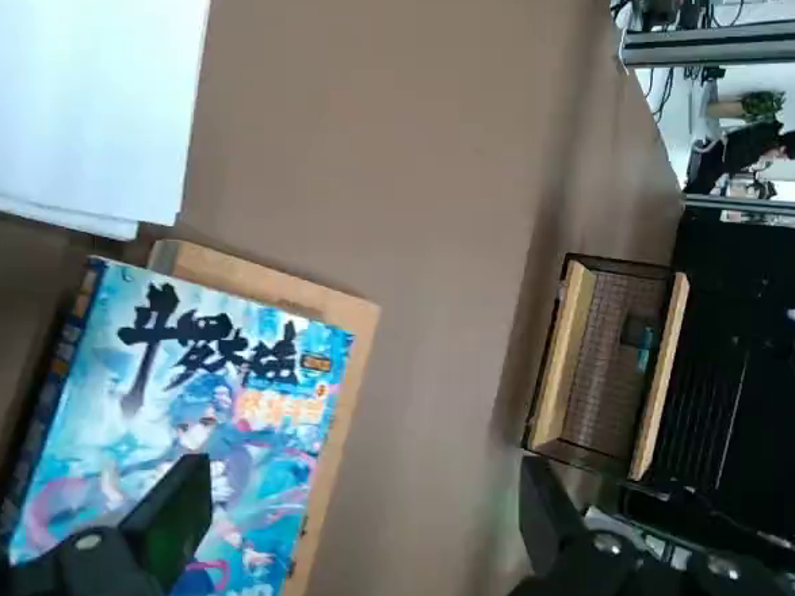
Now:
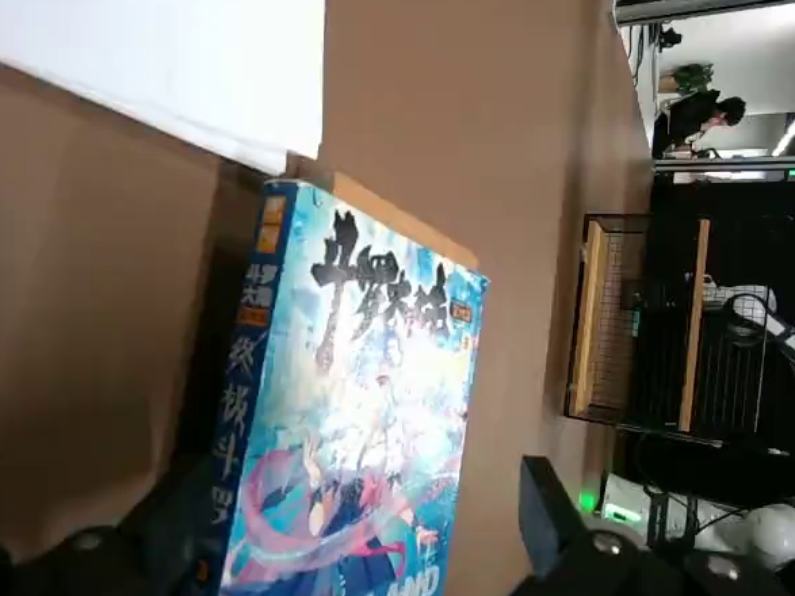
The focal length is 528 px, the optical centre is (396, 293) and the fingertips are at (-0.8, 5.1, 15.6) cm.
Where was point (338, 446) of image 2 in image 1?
[147, 475]
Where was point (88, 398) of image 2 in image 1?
out of view
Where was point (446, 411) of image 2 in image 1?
[290, 449]
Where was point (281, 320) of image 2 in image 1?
[79, 373]
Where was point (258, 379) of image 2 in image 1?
[51, 419]
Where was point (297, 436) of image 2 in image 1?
[94, 467]
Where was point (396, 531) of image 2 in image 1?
[217, 551]
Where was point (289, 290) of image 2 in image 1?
[90, 349]
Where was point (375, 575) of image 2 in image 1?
[189, 586]
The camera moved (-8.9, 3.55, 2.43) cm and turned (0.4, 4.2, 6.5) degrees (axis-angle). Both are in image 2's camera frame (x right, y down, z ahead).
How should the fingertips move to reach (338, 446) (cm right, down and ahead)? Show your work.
Match in image 1: (147, 475)
Lens distortion: small
Without the rotation = (147, 475) rotated by (-0.4, -4.2, -6.5) degrees = (121, 516)
Disparity in x = 121 − 338 = -217 px
Pixels from centre = 121 − 396 = -275 px
Depth = (focal length × move right − pixels from centre × move ahead) / disparity = (528 × (-8.9) − (-275) × 2.43) / (-217) = (-4699.2 − (-668.25)) / (-217) = -4030.95 / (-217) = 18.6 cm
Right of the camera = (x − centre x) × depth / focal length = (338 − 396) × 18.6 / 528 = -2.0 cm
Down from the camera = (y − centre y) × depth / focal length = (446 − 293) × 18.6 / 528 = 5.4 cm
Offset = (right, down, depth) − fingertips = (-2.0, 5.4, 18.6) − (-0.8, 5.1, 15.6) = (-1.2, 0.3, 3.0) cm
Would the fingertips close on that exact spot? no
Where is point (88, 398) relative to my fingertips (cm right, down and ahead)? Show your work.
Match in image 1: out of view, so can't triangulate
Depth by eye ≈ 14.1 cm
Right of the camera = (x − centre x) × depth / focal length = (88 − 396) × 14.1 / 528 = -8.2 cm
Down from the camera = (y − centre y) × depth / focal length = (398 − 293) × 14.1 / 528 = 2.8 cm
Offset = (right, down, depth) − fingertips = (-8.2, 2.8, 14.1) − (-0.8, 5.1, 15.6) = (-7.4, -2.3, -1.5) cm
Would the fingertips close on that exact spot? no
